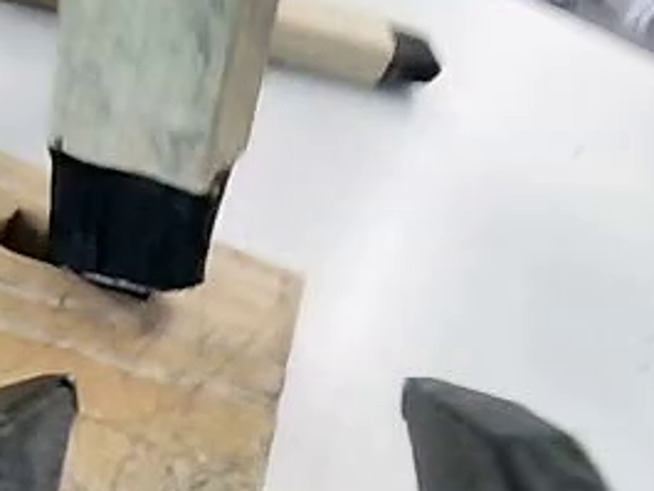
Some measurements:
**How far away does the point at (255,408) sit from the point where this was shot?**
The depth is 15 cm.

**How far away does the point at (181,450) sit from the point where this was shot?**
The depth is 13 cm.

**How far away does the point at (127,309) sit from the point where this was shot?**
The depth is 15 cm.

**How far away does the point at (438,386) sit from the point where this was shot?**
The depth is 9 cm.

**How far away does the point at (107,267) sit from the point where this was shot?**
The depth is 15 cm.

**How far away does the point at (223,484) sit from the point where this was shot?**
The depth is 13 cm.

